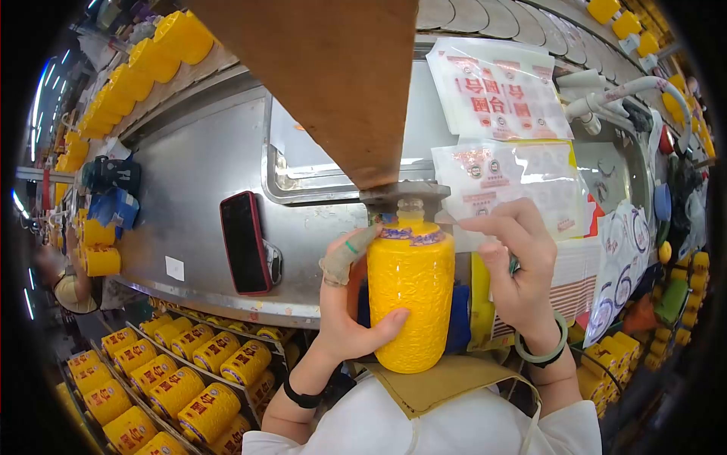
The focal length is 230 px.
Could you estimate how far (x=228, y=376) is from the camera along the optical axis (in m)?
0.391

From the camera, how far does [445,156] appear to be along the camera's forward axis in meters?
0.314

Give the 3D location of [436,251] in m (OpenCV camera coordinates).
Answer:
(0.057, 0.027, 0.196)

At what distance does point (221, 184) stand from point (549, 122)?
62.1 cm

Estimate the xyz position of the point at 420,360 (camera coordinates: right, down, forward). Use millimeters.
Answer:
(53, 151, 213)

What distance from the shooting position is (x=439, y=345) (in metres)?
0.220

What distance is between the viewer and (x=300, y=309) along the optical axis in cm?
34.7

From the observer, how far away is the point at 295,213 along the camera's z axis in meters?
0.350

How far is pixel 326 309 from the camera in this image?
0.716 feet

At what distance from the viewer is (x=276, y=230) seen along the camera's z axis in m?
0.356

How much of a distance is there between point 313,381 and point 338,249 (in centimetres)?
19.9

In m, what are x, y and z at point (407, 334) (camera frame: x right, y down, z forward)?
(0.036, 0.112, 0.206)

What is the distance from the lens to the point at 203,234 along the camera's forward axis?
0.375 metres

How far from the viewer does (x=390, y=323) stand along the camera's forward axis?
19.4 cm

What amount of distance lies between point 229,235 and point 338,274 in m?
0.259
